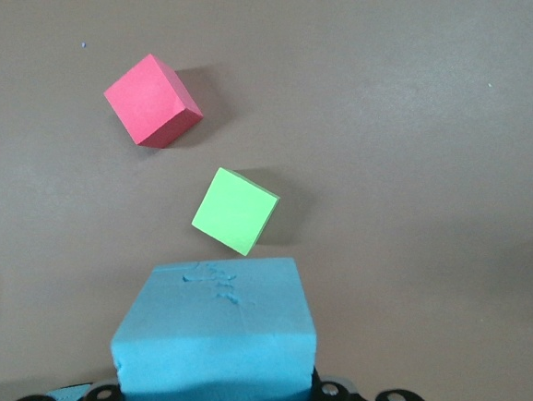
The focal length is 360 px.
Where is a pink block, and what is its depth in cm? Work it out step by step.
Position in the image: (152, 103)
Edges: (129, 71), (176, 138)
Apparent size = sqrt((176 - 129)^2 + (138 - 71)^2) = 82 px
True size ≈ 7.8 cm
Depth = focal length * true size / apparent size = 360 * 7.8 / 82 = 34.2 cm
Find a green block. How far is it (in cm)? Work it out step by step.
Position in the image: (234, 212)
Edges: (217, 240), (251, 181)
Apparent size = sqrt((251 - 217)^2 + (240 - 181)^2) = 68 px
True size ≈ 6.3 cm
Depth = focal length * true size / apparent size = 360 * 6.3 / 68 = 33.4 cm
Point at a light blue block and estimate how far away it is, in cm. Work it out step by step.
Position in the image: (214, 342)
Edges: (113, 355), (314, 349)
Apparent size = sqrt((314 - 113)^2 + (355 - 349)^2) = 201 px
True size ≈ 6.0 cm
Depth = focal length * true size / apparent size = 360 * 6.0 / 201 = 10.7 cm
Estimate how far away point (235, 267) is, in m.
0.152
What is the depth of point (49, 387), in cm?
46.6
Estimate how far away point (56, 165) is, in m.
0.419
